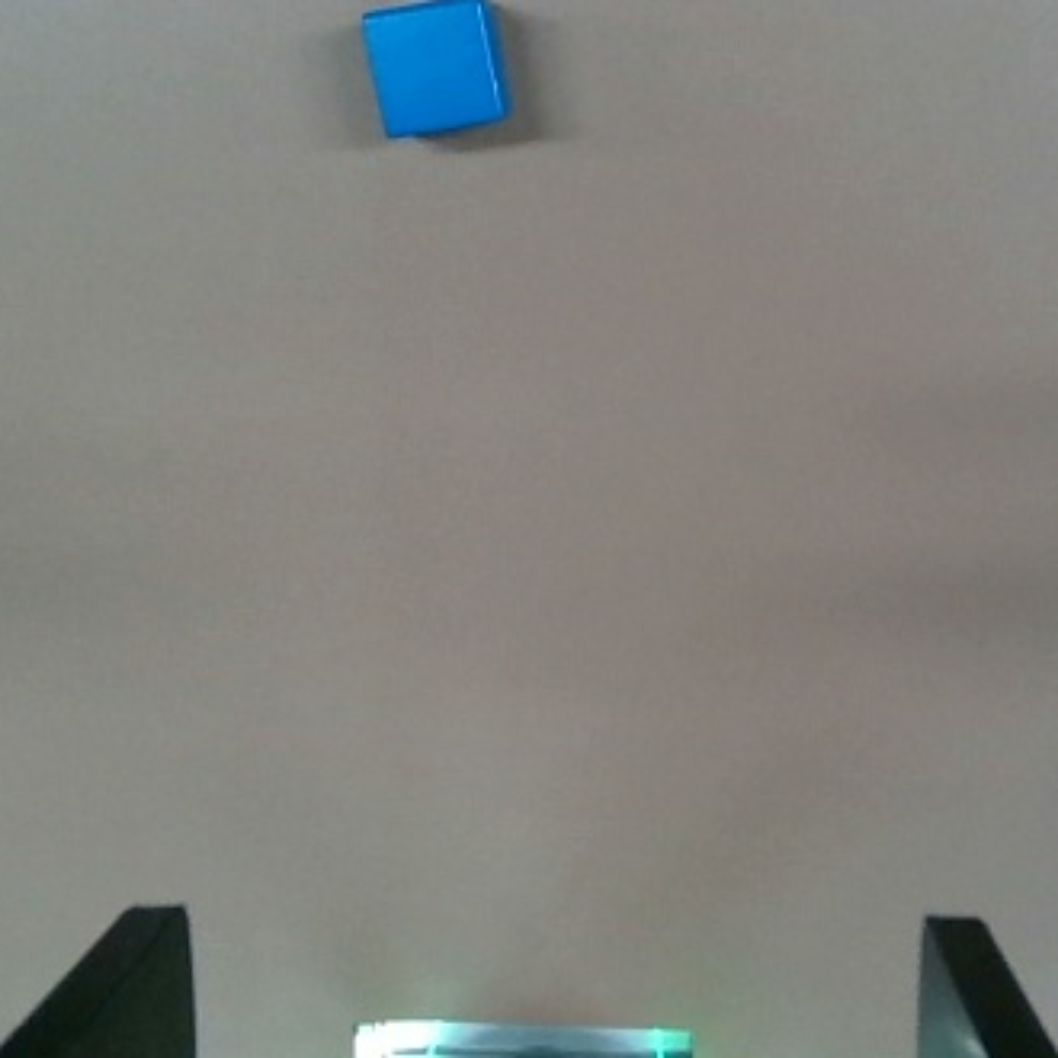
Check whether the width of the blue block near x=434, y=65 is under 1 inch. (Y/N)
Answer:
N.
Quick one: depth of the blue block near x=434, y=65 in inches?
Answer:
19.6 inches.
